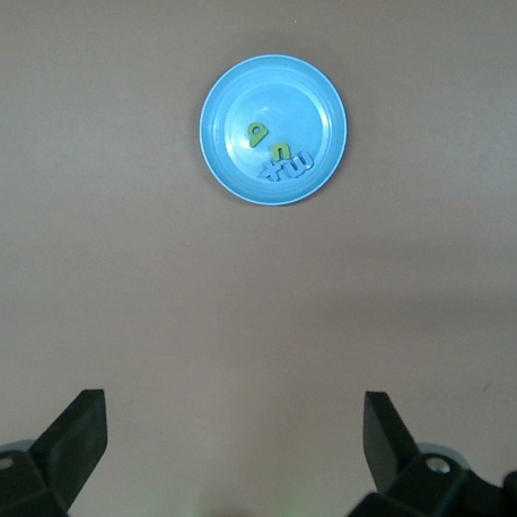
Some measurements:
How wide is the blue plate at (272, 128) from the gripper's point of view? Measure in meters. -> 0.198
